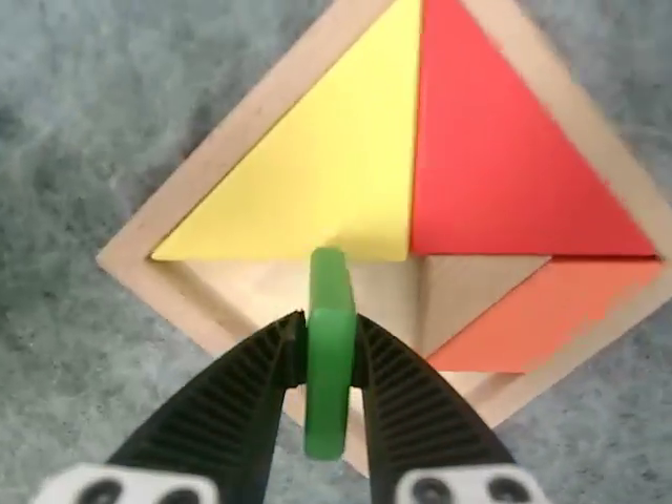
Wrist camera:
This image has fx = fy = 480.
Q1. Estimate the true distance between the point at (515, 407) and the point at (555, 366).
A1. 0.7 in

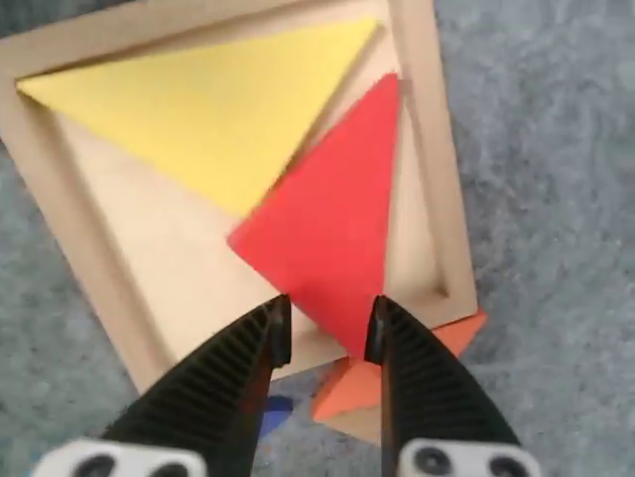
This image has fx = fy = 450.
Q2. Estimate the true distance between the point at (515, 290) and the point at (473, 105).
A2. 3.0 in

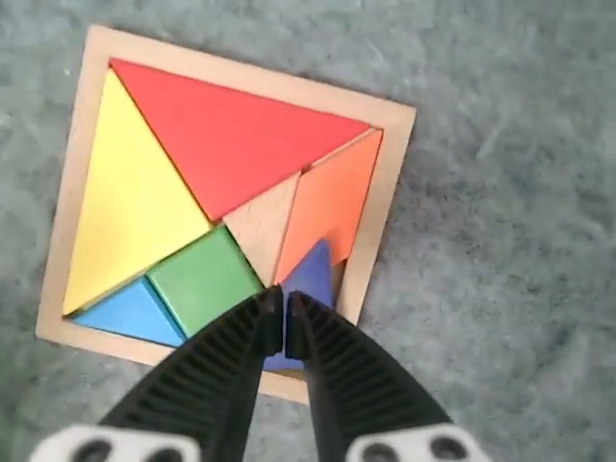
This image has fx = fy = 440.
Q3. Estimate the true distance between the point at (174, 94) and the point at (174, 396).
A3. 4.4 in

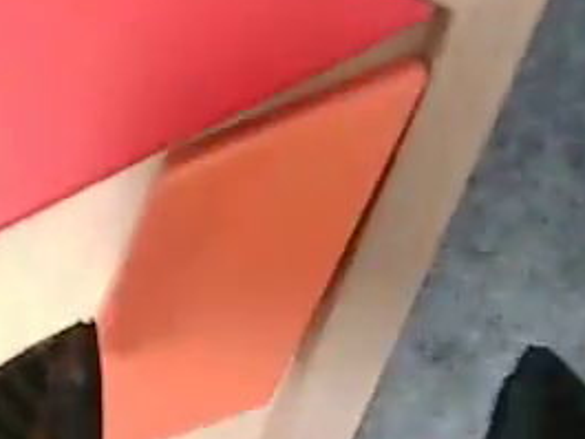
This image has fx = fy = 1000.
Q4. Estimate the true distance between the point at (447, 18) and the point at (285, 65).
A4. 0.8 in

